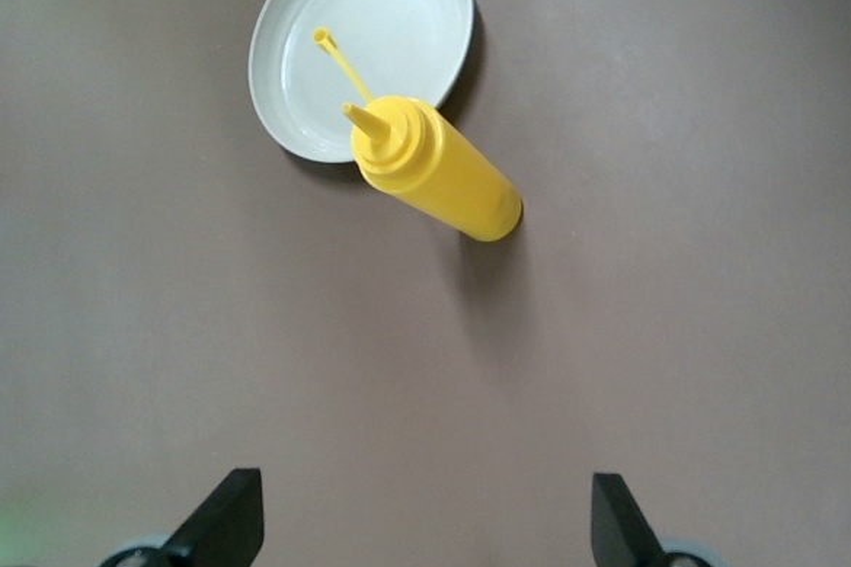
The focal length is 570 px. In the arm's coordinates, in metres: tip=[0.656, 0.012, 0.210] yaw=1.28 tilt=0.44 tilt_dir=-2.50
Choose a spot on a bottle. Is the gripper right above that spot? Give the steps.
Bottle: at (412, 154)
Going straight down, the gripper lands at: (567, 415)
Offset right in the image ≈ -0.037 m
Offset up in the image ≈ 0.129 m
Image right, in the arm's axes = (cos(yaw), sin(yaw)) = (cos(1.28), sin(1.28)) = (0.287, 0.958)
Image up, in the arm's axes = (-sin(yaw), cos(yaw)) = (-0.958, 0.287)
Move = offset right * image right + offset up * image up = -0.037 * (0.287, 0.958) + 0.129 * (-0.958, 0.287) = (-0.134, 0.002) m
Target = tip + move = (0.656, 0.012) + (-0.134, 0.002) = (0.522, 0.014) m
Length of the move = sqrt((-0.134)^2 + 0.002^2) = 0.134 m
Lined up (within 0.02 m)? 0.134 >= 0.02, so no
